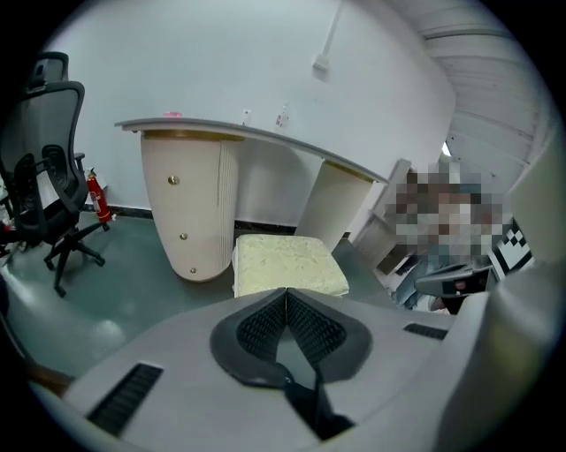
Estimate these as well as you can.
(1) Locate the stool with one point. It may not be in the frame, in which case answer unknown.
Solution: (x=288, y=265)
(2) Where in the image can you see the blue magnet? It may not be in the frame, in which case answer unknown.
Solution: unknown
